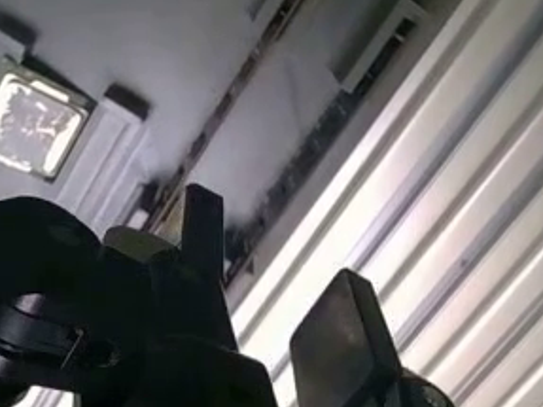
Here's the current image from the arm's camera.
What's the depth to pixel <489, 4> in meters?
0.280
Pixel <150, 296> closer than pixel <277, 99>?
Yes
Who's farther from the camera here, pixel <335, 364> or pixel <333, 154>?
pixel <333, 154>
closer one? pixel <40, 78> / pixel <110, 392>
pixel <110, 392>
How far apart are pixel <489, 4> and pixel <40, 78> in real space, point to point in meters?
0.162
